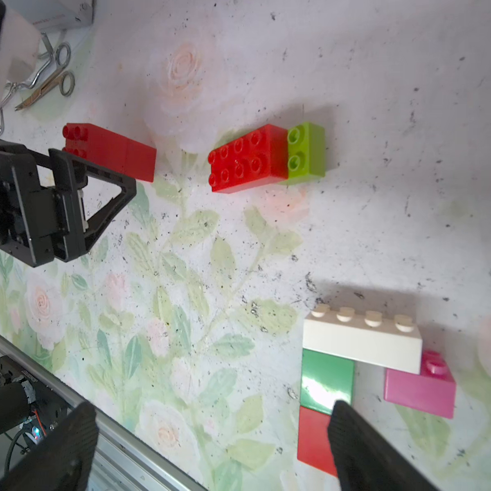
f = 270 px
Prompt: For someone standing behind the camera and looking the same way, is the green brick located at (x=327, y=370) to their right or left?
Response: right

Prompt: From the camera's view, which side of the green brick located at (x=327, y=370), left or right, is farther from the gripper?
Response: right

